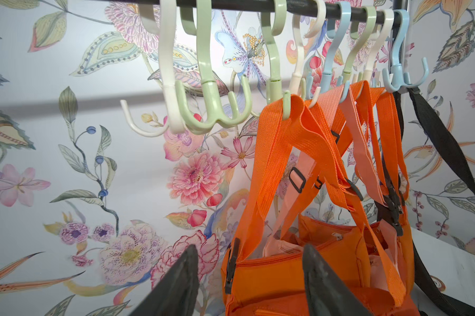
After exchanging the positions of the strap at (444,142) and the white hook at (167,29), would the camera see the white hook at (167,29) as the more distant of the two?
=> yes
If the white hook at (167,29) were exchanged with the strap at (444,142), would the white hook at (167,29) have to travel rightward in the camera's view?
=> yes
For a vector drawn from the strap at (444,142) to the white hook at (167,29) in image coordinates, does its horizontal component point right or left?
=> left
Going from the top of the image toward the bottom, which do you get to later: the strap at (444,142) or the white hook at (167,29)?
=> the strap
